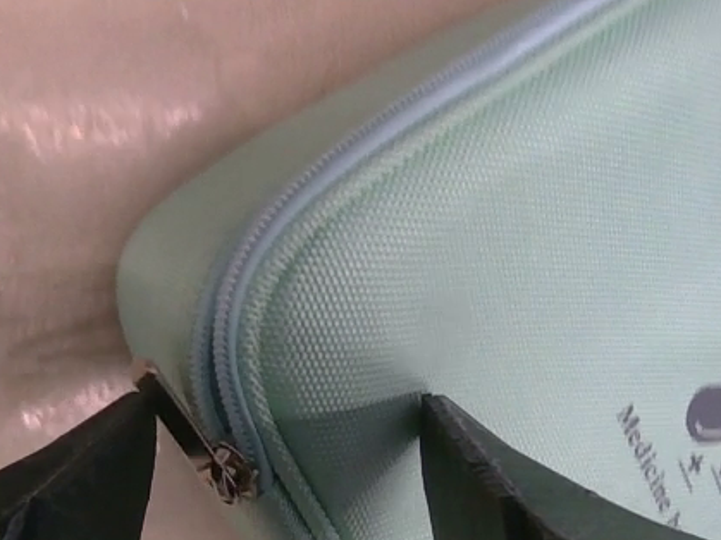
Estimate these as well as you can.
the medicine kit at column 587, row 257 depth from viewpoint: 15.8cm
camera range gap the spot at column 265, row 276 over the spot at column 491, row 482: 2.4cm
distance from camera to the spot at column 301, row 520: 12.8cm
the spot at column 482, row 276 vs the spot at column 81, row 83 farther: The spot at column 81, row 83
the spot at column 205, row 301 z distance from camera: 11.8cm
